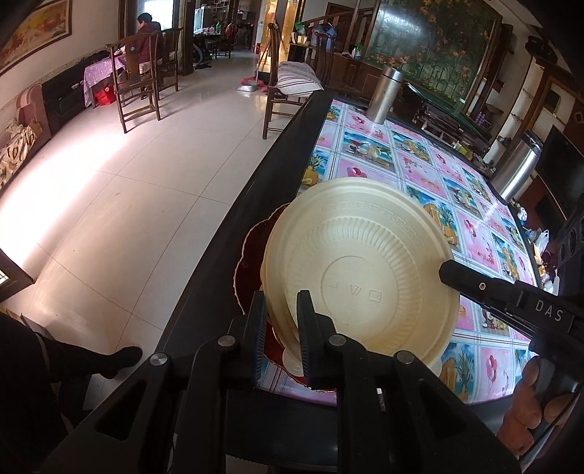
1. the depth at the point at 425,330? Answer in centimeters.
12.8 cm or so.
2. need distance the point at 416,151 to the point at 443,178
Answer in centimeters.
Close to 11.3 cm.
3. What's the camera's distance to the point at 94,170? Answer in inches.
About 52.8 in.
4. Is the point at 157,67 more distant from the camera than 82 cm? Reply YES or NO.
YES
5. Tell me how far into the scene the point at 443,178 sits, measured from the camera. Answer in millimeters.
Depth: 460 mm.
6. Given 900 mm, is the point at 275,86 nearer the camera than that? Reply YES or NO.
NO
